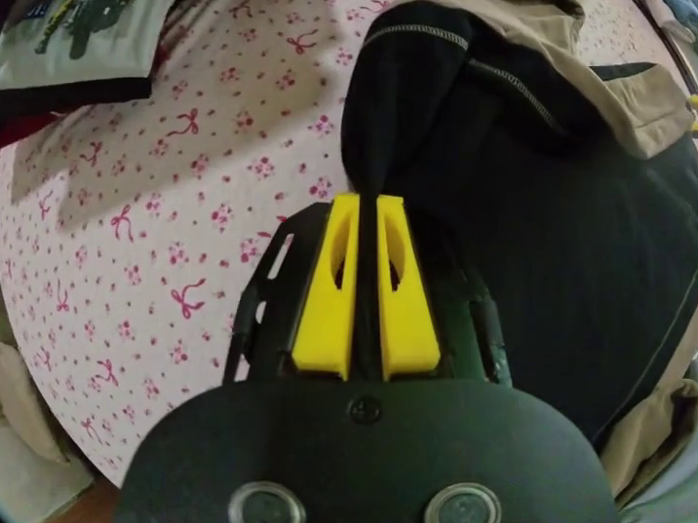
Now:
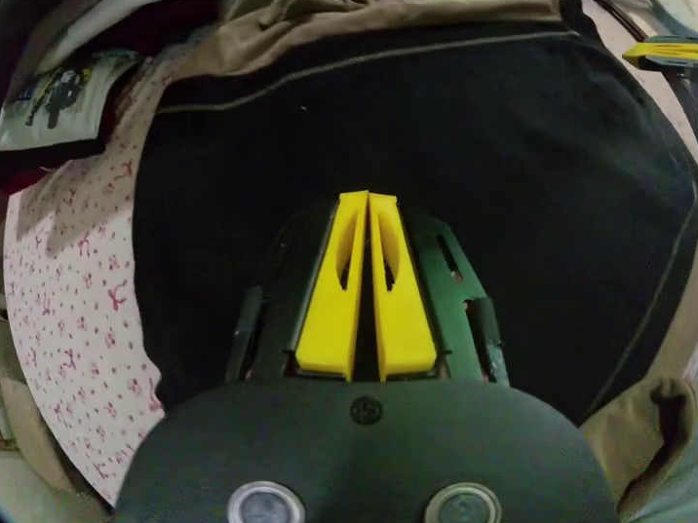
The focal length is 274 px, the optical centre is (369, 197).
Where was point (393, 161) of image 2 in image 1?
[532, 167]
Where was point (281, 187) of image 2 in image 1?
[433, 179]
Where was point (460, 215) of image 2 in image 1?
[576, 227]
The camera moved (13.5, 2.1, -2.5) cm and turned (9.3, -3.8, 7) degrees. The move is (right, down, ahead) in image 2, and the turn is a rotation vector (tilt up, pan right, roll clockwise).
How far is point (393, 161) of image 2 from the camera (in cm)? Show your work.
In image 1: (532, 167)
Lens distortion: too large to triangulate
Depth ≈ 23.5 cm
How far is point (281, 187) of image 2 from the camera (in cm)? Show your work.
In image 1: (433, 179)
Lens distortion: small
Without the rotation = (433, 179) rotated by (-9.3, 3.8, -7) degrees = (453, 215)
Disparity in x = 453 - 281 = 172 px
Pixels from centre = 453 - 369 = 84 px
Depth = (focal length · move right - pixels from centre · move ahead) / disparity = (274 · 13.5 - 84 · (-2.5)) / 172 = (3699 - (-210)) / 172 = 3909 / 172 = 22.7 cm
